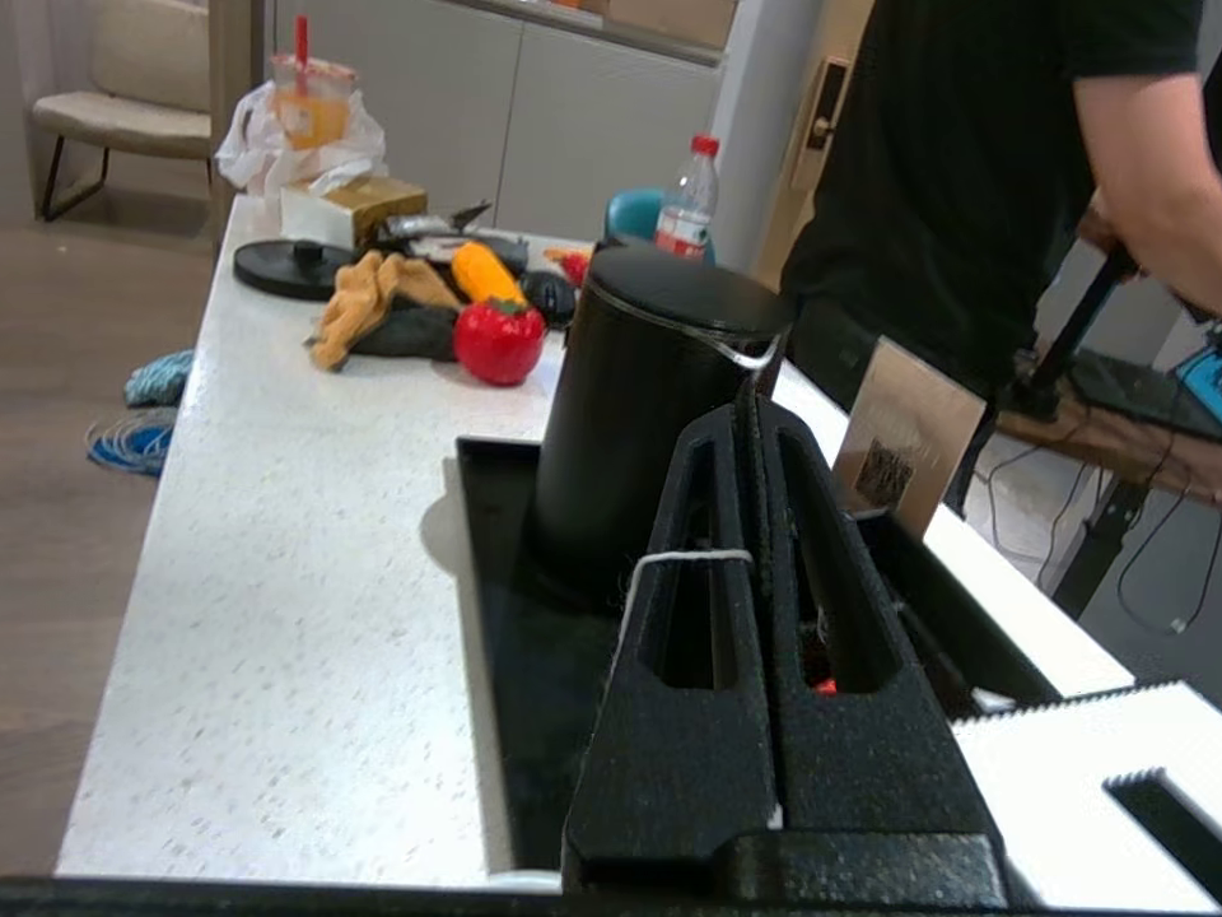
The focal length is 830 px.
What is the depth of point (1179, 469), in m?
1.083
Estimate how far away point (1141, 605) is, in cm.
145.9
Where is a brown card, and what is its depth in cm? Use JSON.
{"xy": [913, 418], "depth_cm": 51.1}
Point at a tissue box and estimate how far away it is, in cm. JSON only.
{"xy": [336, 218], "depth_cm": 86.1}
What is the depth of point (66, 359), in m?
2.181
